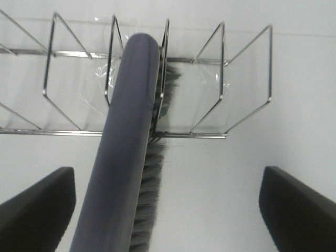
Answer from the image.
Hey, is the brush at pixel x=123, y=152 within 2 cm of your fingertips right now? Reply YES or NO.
NO
